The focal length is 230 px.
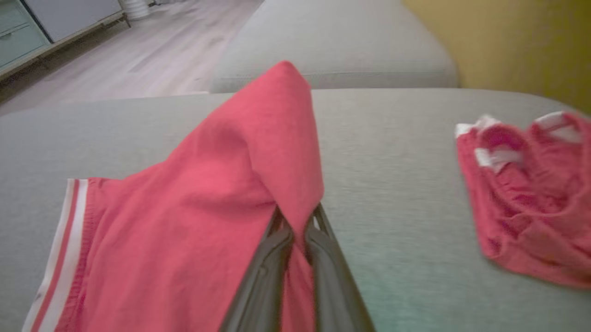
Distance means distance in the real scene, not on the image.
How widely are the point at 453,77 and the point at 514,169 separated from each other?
0.372 meters

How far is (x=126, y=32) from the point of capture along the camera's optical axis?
2.161 m

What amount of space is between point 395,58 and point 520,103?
0.767 feet

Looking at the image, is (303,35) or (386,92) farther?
(303,35)

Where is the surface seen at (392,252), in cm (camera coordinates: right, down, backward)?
(6.7, 4.8, -15.8)

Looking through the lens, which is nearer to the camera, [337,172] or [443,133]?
[337,172]

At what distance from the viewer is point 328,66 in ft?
1.483

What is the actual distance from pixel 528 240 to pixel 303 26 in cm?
61.4

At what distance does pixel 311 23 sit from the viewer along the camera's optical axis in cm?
56.6

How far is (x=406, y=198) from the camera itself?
18.5 cm

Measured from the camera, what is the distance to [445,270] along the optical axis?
0.148 metres

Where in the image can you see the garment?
(208,207)

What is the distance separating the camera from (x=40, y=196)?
219 mm

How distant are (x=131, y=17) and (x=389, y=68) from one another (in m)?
3.278

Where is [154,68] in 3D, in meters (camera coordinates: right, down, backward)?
(-0.921, -0.760, -1.450)

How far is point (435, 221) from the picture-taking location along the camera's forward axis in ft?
0.559

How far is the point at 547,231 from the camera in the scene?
12.9 centimetres

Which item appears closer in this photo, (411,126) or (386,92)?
(411,126)
